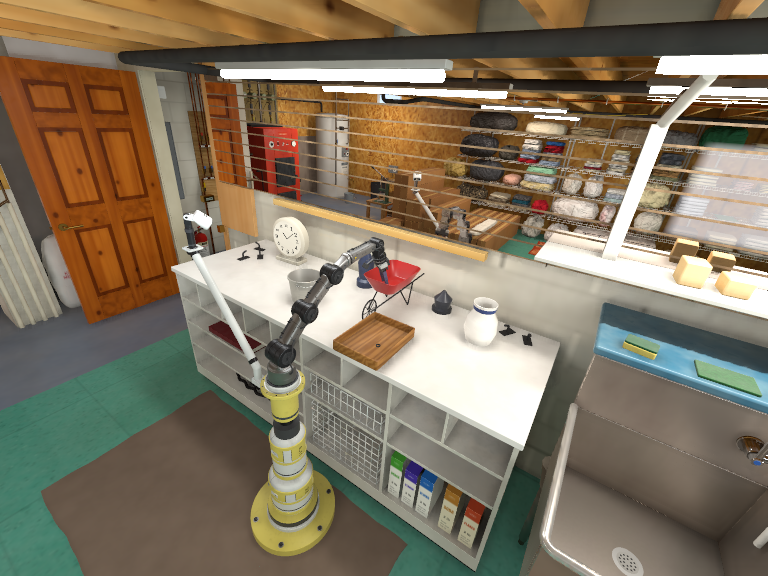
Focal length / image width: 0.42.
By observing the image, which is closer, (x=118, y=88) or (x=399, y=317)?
(x=399, y=317)

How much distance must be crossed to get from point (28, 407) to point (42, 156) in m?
1.774

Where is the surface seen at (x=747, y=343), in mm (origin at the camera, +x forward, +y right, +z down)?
(1277, 1352, 206)

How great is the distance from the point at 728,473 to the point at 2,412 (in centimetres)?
374.3

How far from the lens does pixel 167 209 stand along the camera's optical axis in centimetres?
340.1

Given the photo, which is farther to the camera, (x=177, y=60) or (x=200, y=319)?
(x=200, y=319)

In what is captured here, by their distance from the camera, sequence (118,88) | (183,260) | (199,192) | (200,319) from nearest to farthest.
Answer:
(200,319) → (118,88) → (183,260) → (199,192)

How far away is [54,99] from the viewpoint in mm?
2480

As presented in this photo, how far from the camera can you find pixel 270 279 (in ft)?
6.839

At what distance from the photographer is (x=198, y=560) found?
5.138 feet

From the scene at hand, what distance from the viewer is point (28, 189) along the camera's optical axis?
3061 mm

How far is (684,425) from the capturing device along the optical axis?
44.97 inches

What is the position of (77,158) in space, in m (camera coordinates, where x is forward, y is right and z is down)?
(2.681, -2.392, -1.011)

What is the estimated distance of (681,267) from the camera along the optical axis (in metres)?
1.193

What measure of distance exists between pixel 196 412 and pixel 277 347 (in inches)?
57.48

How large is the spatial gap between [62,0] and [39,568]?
232.2 centimetres

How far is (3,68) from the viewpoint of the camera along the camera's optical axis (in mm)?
2242

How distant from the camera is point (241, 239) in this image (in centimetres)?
289.7

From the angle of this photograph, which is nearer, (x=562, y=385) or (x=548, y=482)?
(x=548, y=482)

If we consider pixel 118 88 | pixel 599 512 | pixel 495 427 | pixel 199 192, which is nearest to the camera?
pixel 495 427

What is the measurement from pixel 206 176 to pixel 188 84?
99.9cm

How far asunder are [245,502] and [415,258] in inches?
62.91

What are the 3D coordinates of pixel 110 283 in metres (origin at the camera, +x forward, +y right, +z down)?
(3.128, -2.490, -0.041)
